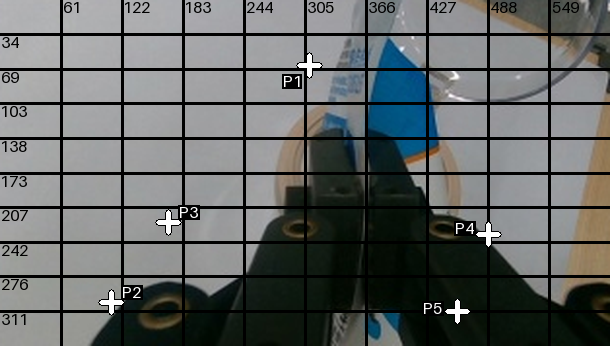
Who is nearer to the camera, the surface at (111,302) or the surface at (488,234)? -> The surface at (111,302) is nearer the lens.
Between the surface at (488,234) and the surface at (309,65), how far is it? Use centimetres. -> roughly 17.4 cm
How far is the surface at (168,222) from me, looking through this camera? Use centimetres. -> Approximately 25.6 cm.
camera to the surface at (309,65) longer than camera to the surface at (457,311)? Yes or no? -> yes
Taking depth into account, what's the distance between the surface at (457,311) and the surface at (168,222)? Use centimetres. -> That's roughly 22.3 cm.
